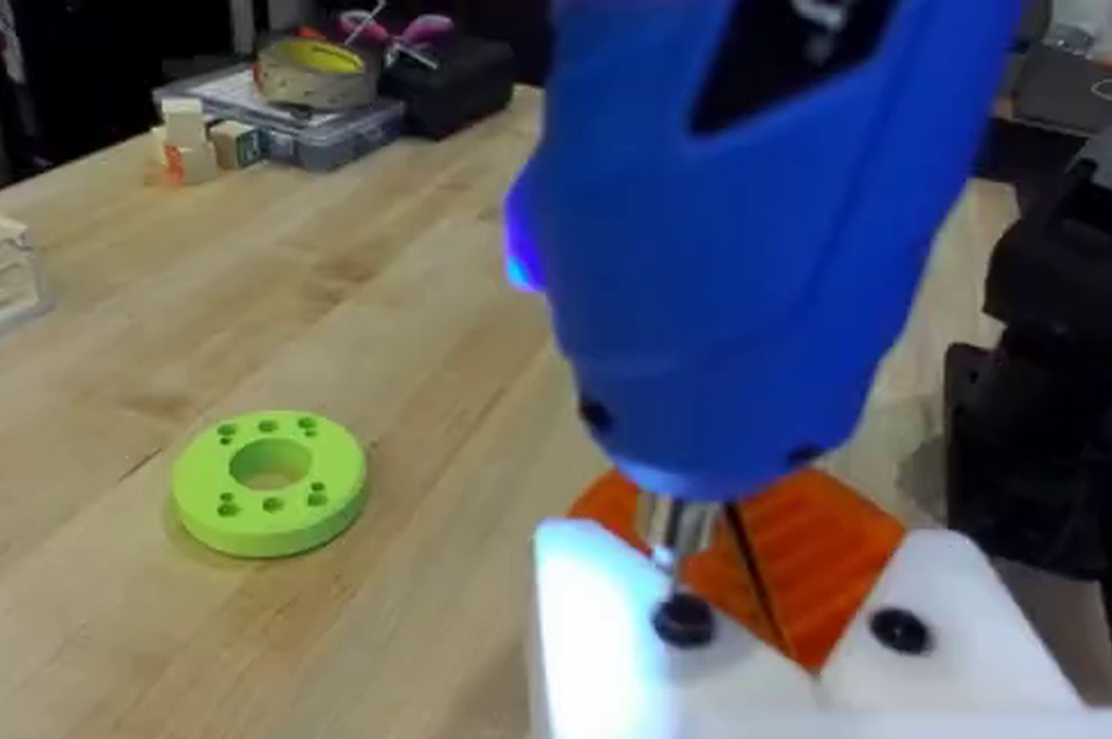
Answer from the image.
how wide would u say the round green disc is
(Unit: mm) Something like 86mm.
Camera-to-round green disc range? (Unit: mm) 401mm from the camera.
